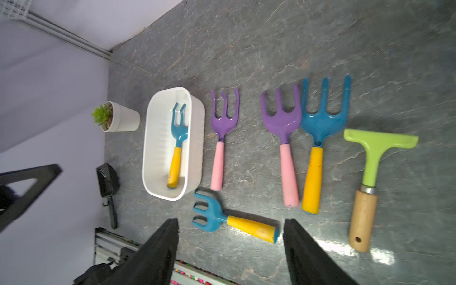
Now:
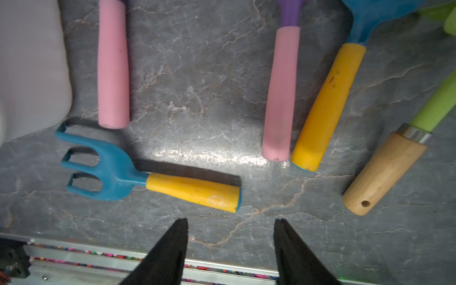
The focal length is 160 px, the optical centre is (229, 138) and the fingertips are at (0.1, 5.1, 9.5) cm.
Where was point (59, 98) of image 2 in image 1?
[197, 179]
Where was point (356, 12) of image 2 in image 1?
[313, 133]
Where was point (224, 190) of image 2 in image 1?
[266, 226]
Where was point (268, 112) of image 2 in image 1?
[283, 180]
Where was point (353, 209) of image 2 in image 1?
[353, 246]
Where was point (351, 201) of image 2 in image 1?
[351, 239]
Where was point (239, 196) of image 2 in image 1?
[274, 231]
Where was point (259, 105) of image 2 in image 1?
[280, 177]
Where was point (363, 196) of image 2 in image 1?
[355, 233]
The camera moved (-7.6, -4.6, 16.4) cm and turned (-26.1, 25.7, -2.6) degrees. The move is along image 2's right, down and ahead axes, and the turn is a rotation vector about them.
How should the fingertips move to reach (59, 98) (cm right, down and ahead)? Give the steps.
Match in image 1: (197, 179)
Lens distortion: small
With the camera's turn undone = (197, 179) rotated by (26.1, -25.7, 2.6) degrees = (108, 100)
Disparity in x = 108 - 59 = 49 px
Pixels from centre = 108 - 229 = -121 px
Depth = (focal length * move right - pixels from centre * move ahead) / disparity = (160 * (-7.6) - (-121) * 16.4) / 49 = (-1216 - (-1984.4)) / 49 = 768.4 / 49 = 15.7 cm
Right of the camera: about -16.7 cm
Down from the camera: about -3.6 cm
From the fingertips = (right, down, depth) - fingertips = (-16.7, -3.6, 15.7) - (0.1, 5.1, 9.5) = (-16.8, -8.7, 6.2) cm
Between the fingers? no
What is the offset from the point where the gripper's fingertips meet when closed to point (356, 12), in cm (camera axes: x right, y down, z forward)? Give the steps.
Match in image 1: (313, 133)
Lens distortion: small
With the camera's turn undone = (313, 133) rotated by (26.1, -25.7, 2.6) degrees = (240, 60)
Disparity in x = 240 - 356 = -116 px
Pixels from centre = 240 - 229 = 11 px
Depth = (focal length * move right - pixels from centre * move ahead) / disparity = (160 * (-7.6) - 11 * 16.4) / (-116) = (-1216 - 180.4) / (-116) = -1396.4 / (-116) = 12.0 cm
Right of the camera: about 9.6 cm
Down from the camera: about -8.8 cm
From the fingertips = (right, down, depth) - fingertips = (9.6, -8.8, 12.0) - (0.1, 5.1, 9.5) = (9.5, -13.9, 2.5) cm
Between the fingers? no
